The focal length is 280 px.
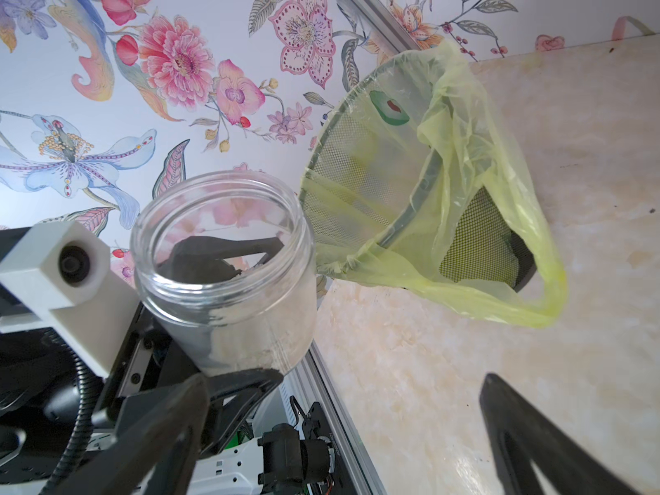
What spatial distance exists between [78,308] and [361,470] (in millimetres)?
514

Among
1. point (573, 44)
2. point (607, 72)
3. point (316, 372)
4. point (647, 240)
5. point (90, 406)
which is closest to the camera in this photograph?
point (90, 406)

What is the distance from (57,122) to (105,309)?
19.68 inches

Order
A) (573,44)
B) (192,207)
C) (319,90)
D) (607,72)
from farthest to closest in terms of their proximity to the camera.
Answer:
(319,90) → (573,44) → (607,72) → (192,207)

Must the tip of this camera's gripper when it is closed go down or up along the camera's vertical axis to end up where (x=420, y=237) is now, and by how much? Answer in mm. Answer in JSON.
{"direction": "up", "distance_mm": 56}

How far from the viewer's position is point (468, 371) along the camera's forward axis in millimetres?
393

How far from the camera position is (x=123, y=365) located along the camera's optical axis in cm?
17.1

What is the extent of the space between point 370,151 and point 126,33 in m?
0.451

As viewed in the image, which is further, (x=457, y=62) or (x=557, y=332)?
(x=557, y=332)

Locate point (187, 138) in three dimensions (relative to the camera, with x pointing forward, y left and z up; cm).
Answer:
(54.9, 27.8, 20.0)

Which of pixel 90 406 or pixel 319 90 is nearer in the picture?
pixel 90 406

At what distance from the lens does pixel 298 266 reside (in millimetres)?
135

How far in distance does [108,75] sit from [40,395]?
1.622 feet

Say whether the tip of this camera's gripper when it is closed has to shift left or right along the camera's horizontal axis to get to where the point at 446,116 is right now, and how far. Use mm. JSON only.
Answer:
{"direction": "right", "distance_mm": 81}

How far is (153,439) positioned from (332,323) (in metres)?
0.632

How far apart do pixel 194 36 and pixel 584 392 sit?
74.5cm

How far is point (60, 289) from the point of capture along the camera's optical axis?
13.1 cm

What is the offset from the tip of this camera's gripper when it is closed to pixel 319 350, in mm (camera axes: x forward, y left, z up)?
(603, 31, -190)

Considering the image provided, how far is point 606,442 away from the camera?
266 mm

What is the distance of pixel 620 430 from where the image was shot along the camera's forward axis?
0.857 feet

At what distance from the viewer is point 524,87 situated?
0.446 m

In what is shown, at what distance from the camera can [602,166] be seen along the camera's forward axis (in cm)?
32.8

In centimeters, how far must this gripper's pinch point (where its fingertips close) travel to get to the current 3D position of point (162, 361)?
14.1

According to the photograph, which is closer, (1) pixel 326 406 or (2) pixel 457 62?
(2) pixel 457 62

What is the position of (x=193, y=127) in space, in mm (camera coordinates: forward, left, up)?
(546, 265, 219)

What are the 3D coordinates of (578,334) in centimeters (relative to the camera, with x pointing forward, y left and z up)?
(30.5, -28.4, -9.2)

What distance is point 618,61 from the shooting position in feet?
1.129
